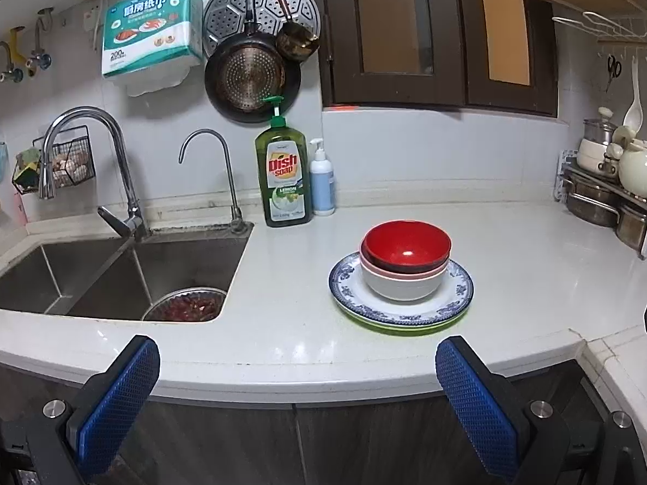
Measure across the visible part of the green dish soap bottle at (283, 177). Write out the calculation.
Actual size ≈ 28.8 cm
Opposite edges: (275, 96), (289, 225)
Apparent size = √((289 - 275)² + (225 - 96)²) = 130 px
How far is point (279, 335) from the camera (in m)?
0.433
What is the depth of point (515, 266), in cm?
52.0
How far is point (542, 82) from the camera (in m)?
0.726
